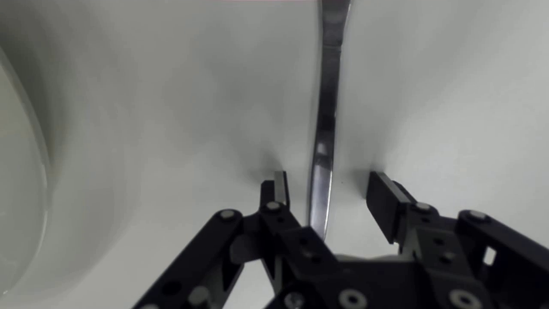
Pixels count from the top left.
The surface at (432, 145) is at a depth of 164 mm.
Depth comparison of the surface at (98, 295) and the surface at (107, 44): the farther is the surface at (98, 295).
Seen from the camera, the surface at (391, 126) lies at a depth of 161 mm.
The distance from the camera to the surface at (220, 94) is 156 mm.
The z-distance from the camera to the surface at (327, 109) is 157 mm.
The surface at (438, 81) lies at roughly 152 mm from the camera.
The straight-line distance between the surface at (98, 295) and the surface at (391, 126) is 226 mm.
